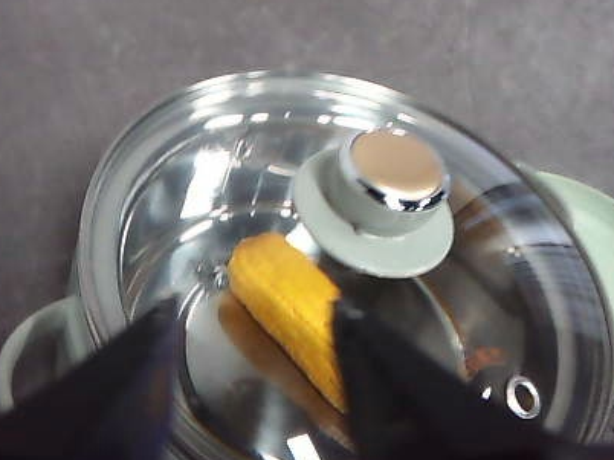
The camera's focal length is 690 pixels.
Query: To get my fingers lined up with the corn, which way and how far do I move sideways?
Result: right: 0.017 meters
